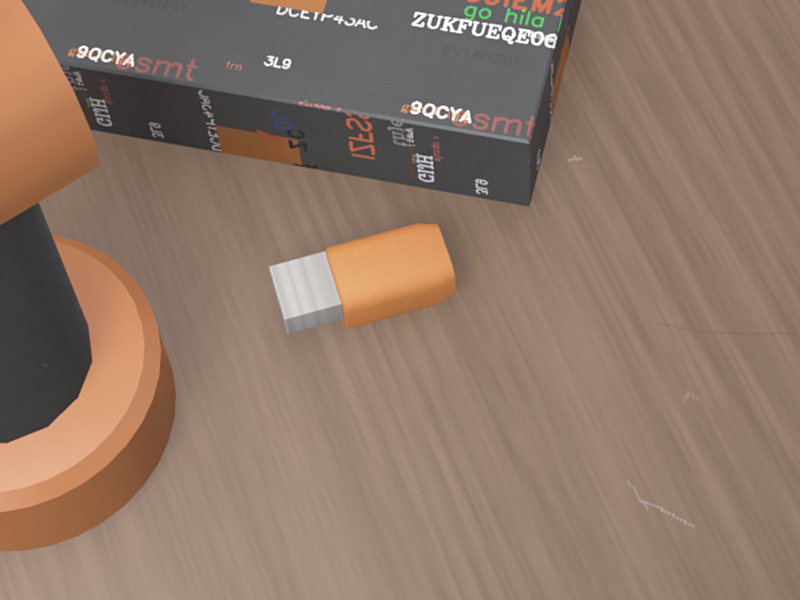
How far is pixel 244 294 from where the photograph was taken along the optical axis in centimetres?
59.0

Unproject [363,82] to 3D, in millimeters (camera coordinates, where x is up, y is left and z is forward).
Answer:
(66, 11, 583)

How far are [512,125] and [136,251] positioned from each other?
0.407ft

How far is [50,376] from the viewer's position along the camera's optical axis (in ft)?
1.70

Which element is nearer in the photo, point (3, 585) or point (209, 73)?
point (3, 585)

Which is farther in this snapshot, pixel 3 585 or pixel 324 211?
pixel 324 211

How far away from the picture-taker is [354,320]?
22.58 inches

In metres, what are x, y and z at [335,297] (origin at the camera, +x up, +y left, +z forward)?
(0.001, 0.019, 0.569)

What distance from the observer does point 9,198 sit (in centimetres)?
43.6

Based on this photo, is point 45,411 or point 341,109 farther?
point 341,109

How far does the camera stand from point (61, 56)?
59.5 centimetres

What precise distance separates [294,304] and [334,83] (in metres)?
0.07

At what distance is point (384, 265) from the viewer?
57.1 centimetres

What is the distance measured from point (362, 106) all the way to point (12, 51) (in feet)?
0.58

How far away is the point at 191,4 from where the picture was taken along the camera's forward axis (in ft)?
1.98

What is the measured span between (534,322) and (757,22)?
0.439ft

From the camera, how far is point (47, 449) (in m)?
0.53
